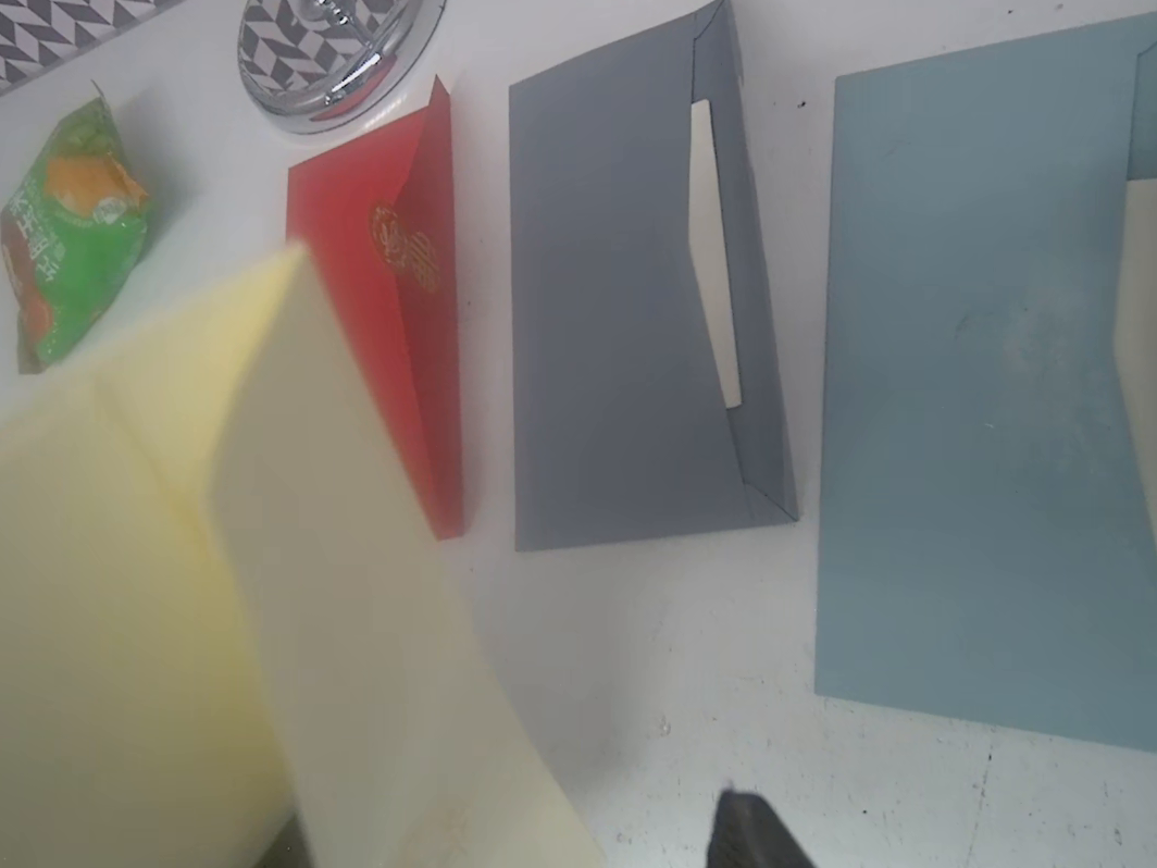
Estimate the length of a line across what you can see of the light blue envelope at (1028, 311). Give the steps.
True span ≈ 22.1 cm
Endpoints: (1015, 42), (1050, 733)
Span in pixels = √((1050 - 1015)² + (733 - 42)²) = 692 px
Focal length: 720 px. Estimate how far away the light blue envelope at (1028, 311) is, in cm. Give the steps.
Distance = focal length × true span / span in pixels = 720 × 22.1 / 692 = 23.0 cm
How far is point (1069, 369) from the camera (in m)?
0.23
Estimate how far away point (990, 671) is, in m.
0.22
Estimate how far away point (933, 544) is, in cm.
23.3
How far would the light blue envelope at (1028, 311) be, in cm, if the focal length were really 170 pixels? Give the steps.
Distance = focal length × true span / span in pixels = 170 × 22.1 / 692 = 5.4 cm
